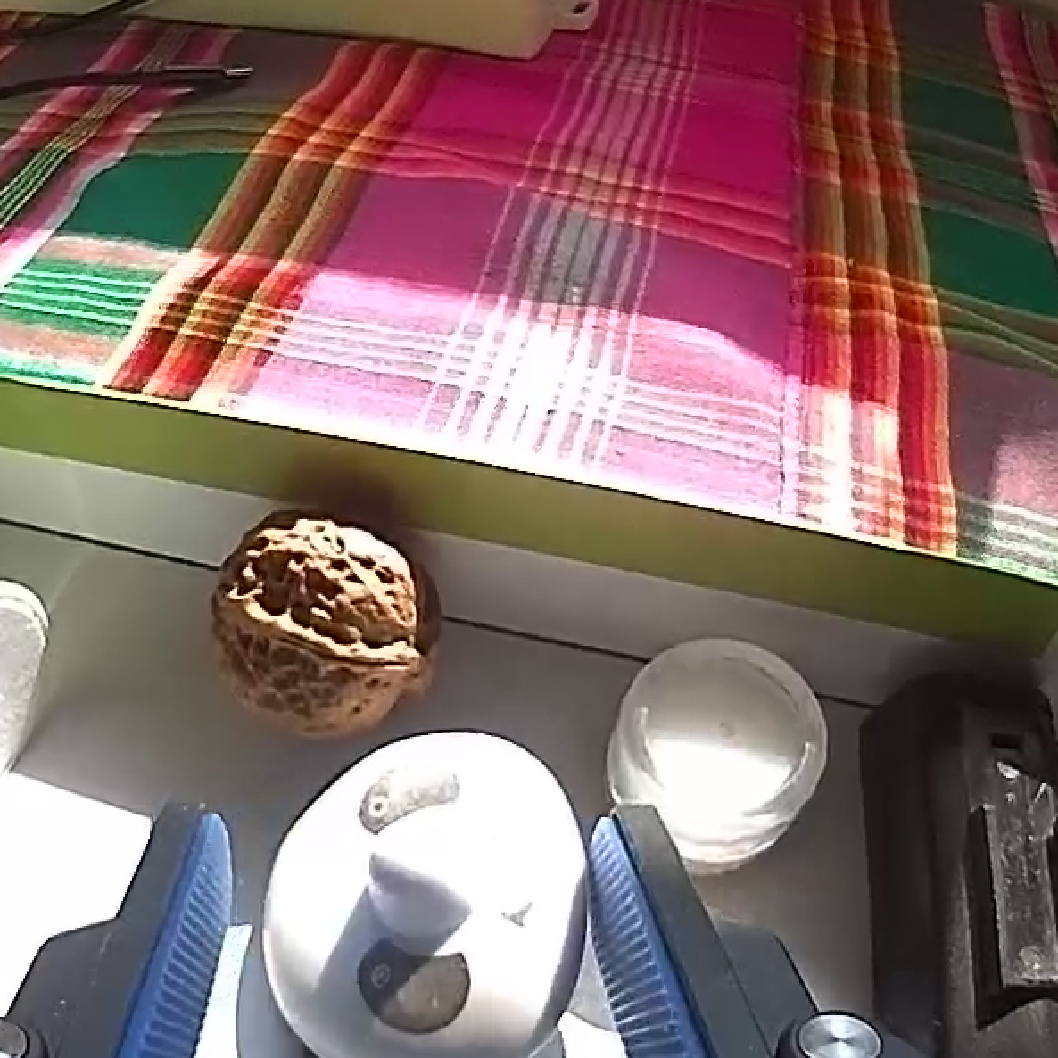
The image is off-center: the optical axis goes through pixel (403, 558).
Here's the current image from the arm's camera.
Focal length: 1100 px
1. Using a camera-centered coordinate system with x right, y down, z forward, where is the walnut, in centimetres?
(-0.9, 0.8, 13.4)
